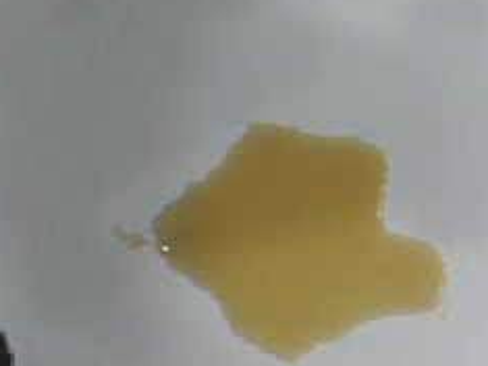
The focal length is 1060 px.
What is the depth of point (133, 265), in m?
0.295
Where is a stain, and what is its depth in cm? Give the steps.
Position in the image: (281, 236)
Edge pixels: (226, 156), (379, 317)
Size in pixels = √((379 - 226)² + (317 - 156)²) = 222 px
Physical size ≈ 5.9 cm
Distance from the camera = focal length × physical size / size in pixels = 1060 × 5.9 / 222 = 28.2 cm
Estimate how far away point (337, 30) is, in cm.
27.4
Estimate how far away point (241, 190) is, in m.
0.284
